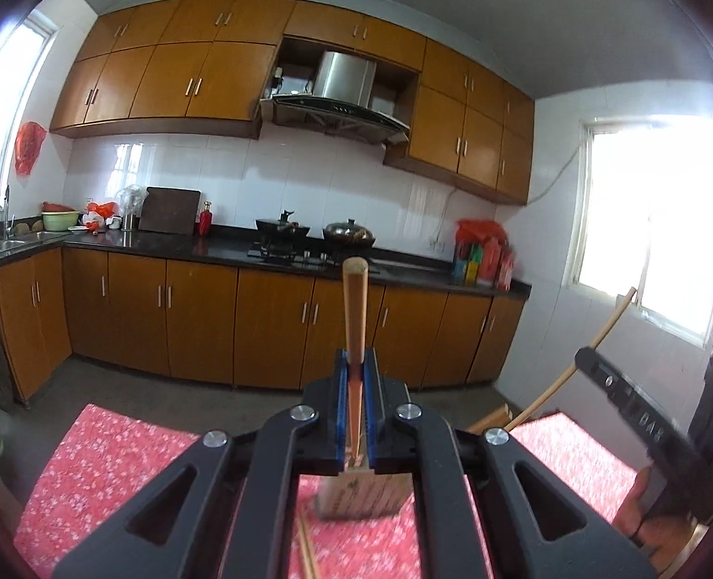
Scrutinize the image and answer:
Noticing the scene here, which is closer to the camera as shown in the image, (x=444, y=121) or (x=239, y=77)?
(x=239, y=77)

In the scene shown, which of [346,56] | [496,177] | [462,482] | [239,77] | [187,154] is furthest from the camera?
[496,177]

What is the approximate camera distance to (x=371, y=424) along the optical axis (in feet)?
0.253

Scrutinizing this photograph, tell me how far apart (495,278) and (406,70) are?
5.244 ft

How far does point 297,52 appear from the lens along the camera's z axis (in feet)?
4.379

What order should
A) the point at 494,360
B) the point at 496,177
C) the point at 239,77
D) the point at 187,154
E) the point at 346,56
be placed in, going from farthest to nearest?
the point at 494,360
the point at 496,177
the point at 187,154
the point at 346,56
the point at 239,77

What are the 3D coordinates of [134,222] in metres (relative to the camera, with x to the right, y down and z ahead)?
(-1.483, -0.450, 1.436)

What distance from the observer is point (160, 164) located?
146.0 cm

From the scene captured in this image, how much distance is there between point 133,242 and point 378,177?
5.391ft

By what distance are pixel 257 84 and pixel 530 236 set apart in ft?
6.998

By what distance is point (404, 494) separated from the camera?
318 millimetres

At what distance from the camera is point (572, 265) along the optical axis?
154.9 centimetres

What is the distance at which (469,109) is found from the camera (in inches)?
61.63

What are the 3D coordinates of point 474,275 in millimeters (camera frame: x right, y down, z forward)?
(899, -108, 2032)

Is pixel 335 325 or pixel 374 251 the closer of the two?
pixel 335 325

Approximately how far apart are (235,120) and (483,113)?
5.400ft

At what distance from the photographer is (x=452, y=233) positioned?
86.00 inches

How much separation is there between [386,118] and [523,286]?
1.523 metres

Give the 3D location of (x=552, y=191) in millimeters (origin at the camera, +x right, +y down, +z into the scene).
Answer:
(1456, -728, 1652)

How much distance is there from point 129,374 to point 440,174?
7.853 ft

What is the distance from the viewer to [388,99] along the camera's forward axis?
1760mm

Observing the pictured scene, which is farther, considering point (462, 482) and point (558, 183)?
point (558, 183)

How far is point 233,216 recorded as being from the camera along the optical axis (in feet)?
5.598
